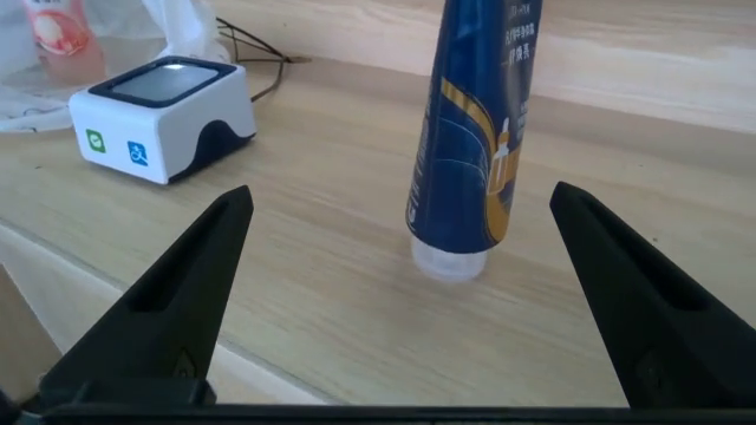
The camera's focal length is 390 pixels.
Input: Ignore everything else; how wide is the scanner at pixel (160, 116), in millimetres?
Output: I'd estimate 146 millimetres.
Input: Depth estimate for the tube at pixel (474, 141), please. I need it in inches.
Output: Estimated at 6.7 inches.
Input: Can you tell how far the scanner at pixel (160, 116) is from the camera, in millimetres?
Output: Around 284 millimetres.
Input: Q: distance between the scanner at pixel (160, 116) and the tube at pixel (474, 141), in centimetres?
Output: The distance is about 23.7 centimetres.
